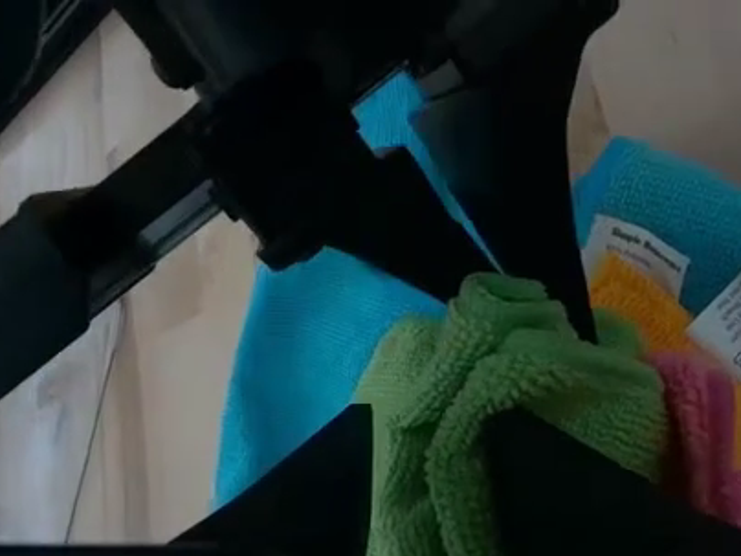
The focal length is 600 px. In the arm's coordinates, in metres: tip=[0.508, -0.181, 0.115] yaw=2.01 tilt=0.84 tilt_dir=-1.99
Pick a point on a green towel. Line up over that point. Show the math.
Green towel: at (457, 450)
Spot straight below the gripper: (444, 439)
Gap right in the image ≈ 0.006 m
Gap up in the image ≈ -0.003 m
Image right, in the arm's axes = (cos(yaw), sin(yaw)) = (cos(2.01), sin(2.01)) = (-0.425, 0.905)
Image up, in the arm's axes = (-sin(yaw), cos(yaw)) = (-0.905, -0.425)
Move = gap right × image right + gap up × image up = 0.006 × (-0.425, 0.905) + (-0.003) × (-0.905, -0.425) = (0.000, 0.007) m
New position = tip + move = (0.508, -0.181) + (0.000, 0.007) = (0.508, -0.174) m
Length of the move = √(0.000² + 0.007²) = 0.007 m
Already lined up (within 0.02 m)? 0.007 < 0.02, so yes
